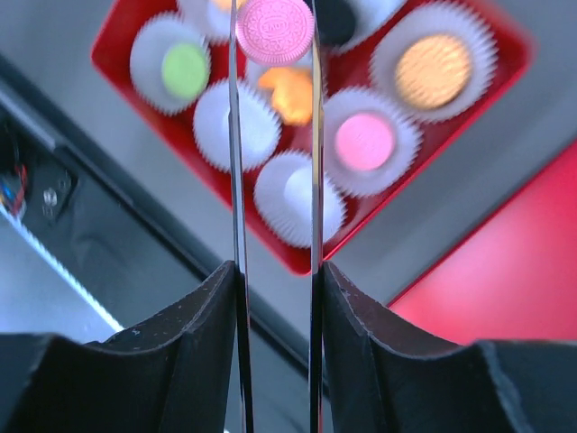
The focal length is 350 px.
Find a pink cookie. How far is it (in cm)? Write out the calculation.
Position in the image: (275, 29)
Edges: (236, 33), (313, 33)
Apparent span = 313 - 236 = 77 px
True span ~ 2.7 cm
Distance from the camera = focal length * true span / apparent span = 350 * 2.7 / 77 = 12.3 cm
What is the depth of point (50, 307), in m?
0.432
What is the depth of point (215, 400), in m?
0.091
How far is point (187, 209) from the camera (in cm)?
34.9
